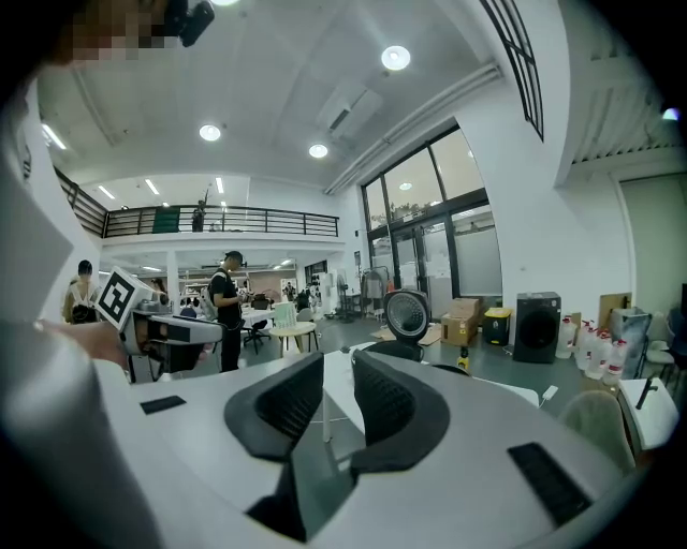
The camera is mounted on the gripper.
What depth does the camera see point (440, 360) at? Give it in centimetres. 193.8 centimetres
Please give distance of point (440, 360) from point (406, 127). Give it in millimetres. 4754 millimetres
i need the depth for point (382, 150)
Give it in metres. 3.717 metres
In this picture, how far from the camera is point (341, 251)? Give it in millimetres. 5562 millimetres
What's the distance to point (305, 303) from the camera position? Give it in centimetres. 562.0 centimetres
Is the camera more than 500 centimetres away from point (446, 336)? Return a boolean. False
